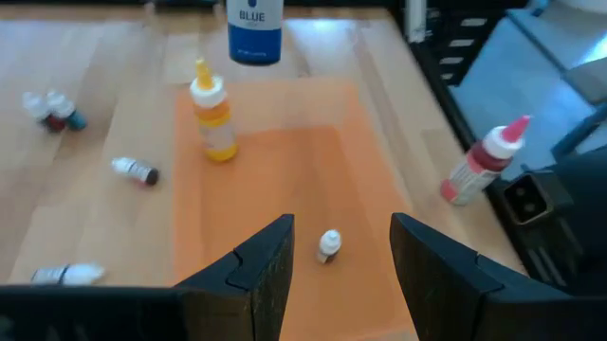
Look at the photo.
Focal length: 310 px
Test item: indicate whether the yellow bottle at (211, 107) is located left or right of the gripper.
left
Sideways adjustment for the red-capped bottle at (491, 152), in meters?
right by 0.156m
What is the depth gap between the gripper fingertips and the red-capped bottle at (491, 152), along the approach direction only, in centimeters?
16.9cm
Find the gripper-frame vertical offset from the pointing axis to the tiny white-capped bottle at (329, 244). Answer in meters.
down by 0.089m
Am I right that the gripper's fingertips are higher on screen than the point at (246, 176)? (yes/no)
no
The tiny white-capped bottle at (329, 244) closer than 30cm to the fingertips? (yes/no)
yes
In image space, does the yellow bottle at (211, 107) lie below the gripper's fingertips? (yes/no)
no
